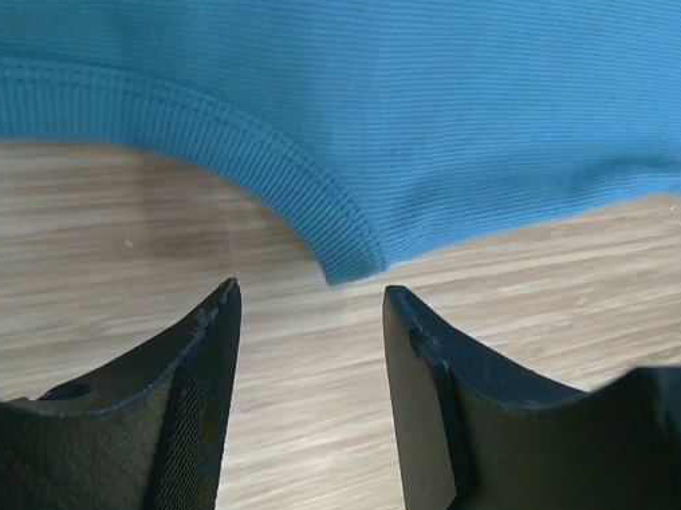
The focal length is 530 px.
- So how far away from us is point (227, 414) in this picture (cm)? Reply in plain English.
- The camera is separated from point (227, 414) by 12.8 cm.
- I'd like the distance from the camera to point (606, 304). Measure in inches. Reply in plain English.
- The camera is separated from point (606, 304) by 9.4 in.
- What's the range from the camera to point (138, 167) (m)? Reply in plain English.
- The distance from the camera to point (138, 167) is 0.133 m.
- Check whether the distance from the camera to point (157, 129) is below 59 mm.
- No.
